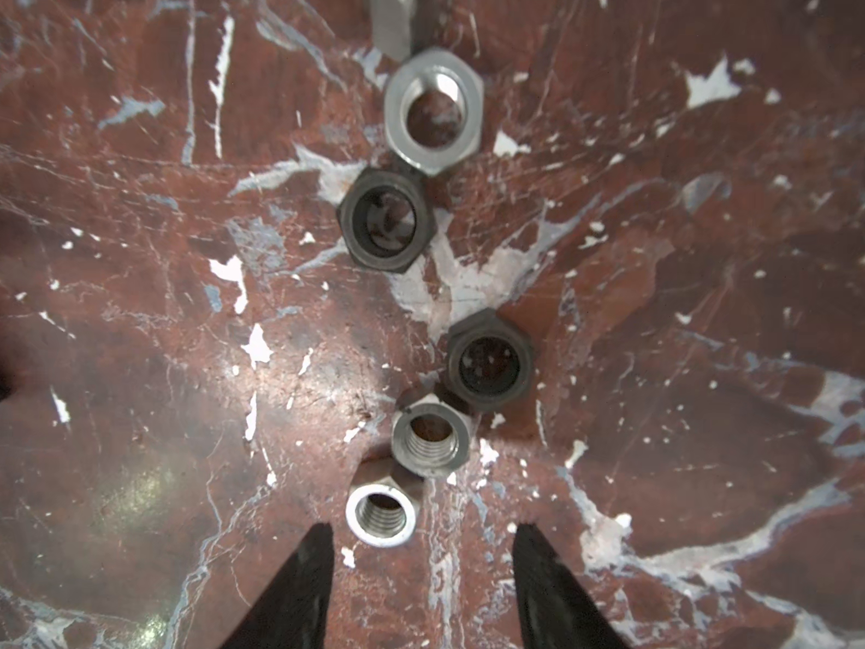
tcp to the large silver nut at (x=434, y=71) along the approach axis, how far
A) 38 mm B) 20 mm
A

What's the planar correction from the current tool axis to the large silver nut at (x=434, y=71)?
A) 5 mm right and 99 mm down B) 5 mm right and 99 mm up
B

